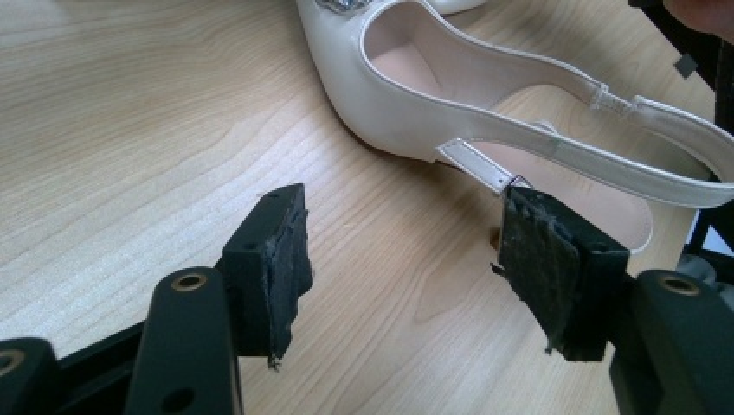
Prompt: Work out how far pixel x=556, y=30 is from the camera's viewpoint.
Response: 33.8 cm

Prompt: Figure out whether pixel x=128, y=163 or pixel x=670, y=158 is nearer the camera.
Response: Pixel x=128, y=163

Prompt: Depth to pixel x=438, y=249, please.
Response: 20.4 cm

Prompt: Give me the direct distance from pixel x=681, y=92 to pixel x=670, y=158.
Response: 11.4 cm

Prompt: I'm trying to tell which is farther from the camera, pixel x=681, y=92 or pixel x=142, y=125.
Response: Pixel x=681, y=92

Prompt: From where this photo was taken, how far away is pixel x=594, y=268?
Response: 7.1 cm

